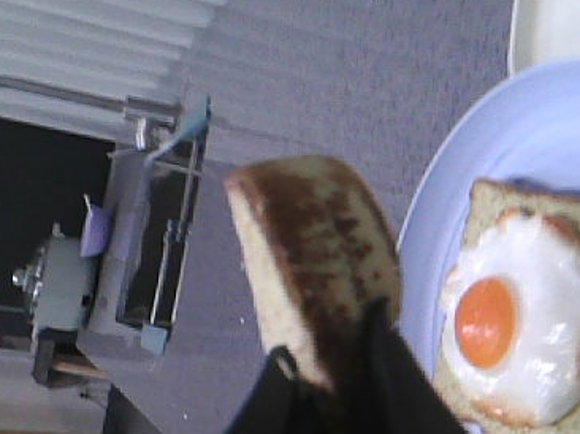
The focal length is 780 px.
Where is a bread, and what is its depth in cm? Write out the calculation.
Position in the image: (308, 217)
Endpoints: (252, 288), (396, 253)
Span in pixels = √((396 - 252)² + (288 - 253)²) = 148 px
True span ≈ 2.2 cm
Distance from the camera = focal length × true span / span in pixels = 780 × 2.2 / 148 = 11.6 cm
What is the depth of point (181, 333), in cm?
93.9
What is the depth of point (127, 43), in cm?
126.3
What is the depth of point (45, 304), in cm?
191.0
